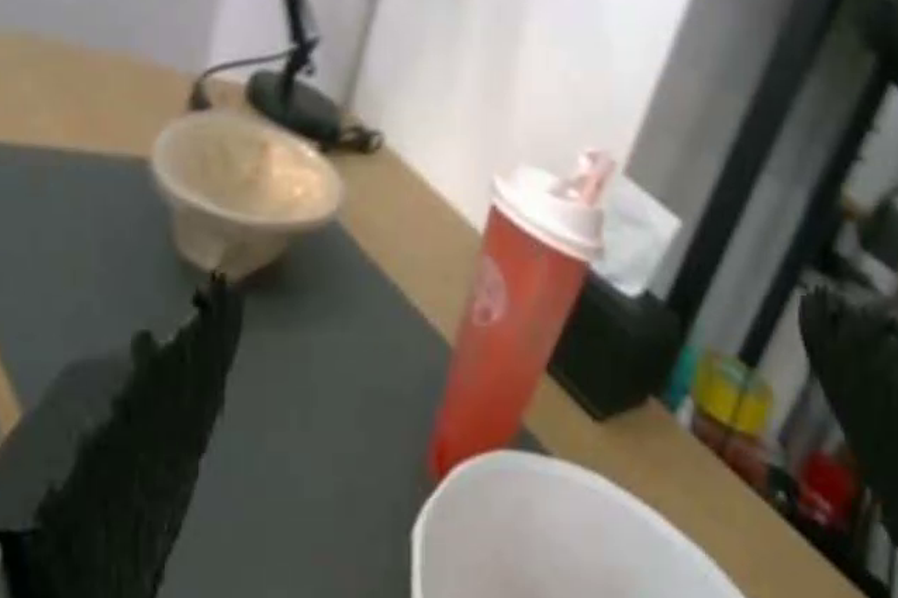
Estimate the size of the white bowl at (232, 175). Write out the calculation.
Physical span ≈ 14.6 cm
Edges: (190, 114), (283, 249)
Apparent span = √((283 − 190)² + (249 − 114)²) = 164 px
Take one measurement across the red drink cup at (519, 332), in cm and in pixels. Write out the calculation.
Physical span ≈ 6.9 cm
Edges: (462, 318), (555, 342)
Apparent span = √((555 − 462)² + (342 − 318)²) = 96 px
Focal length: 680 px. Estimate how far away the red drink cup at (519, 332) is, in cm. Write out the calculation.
Distance from the camera = focal length × physical span / apparent span = 680 × 6.9 / 96 = 48.9 cm
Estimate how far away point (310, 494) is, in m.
0.474
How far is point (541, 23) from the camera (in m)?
0.970
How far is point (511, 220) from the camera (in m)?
0.469
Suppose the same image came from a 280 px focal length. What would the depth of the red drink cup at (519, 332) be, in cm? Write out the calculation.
Distance from the camera = focal length × physical span / apparent span = 280 × 6.9 / 96 = 20.1 cm
